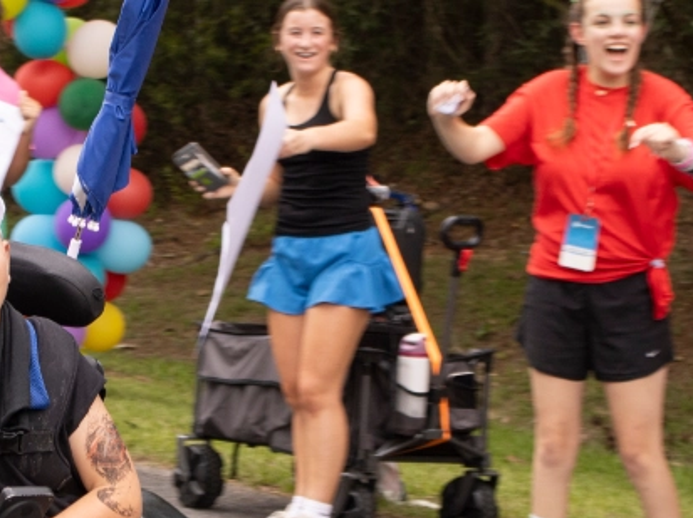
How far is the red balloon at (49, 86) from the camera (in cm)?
879.7
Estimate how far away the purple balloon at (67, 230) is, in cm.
860.9
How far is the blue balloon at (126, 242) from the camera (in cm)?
893.0
